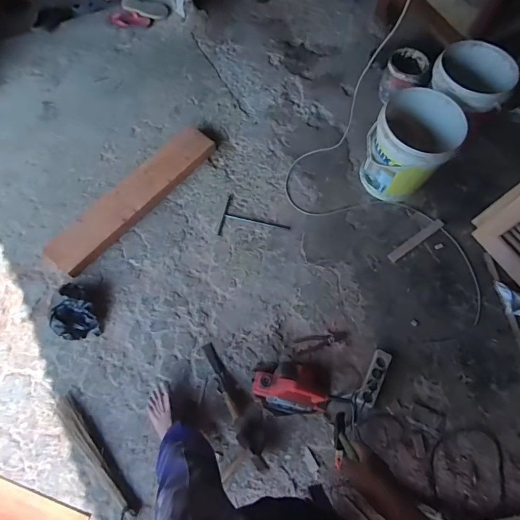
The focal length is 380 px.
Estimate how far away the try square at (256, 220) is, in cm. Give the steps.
Endpoints: (217, 233), (290, 227)
Physical span ≈ 31.5 cm
Apparent span = √((290 − 217)² + (233 − 227)²) = 73 px
Depth = focal length × physical span ÷ apparent span = 380 × 31.5 ÷ 73 = 164.0 cm
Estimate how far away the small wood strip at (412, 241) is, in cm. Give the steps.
Endpoints: (389, 260), (441, 221)
Physical span ≈ 27.0 cm
Apparent span = √((441 − 389)² + (260 − 221)²) = 65 px
Depth = focal length × physical span ÷ apparent span = 380 × 27.0 ÷ 65 = 157.8 cm
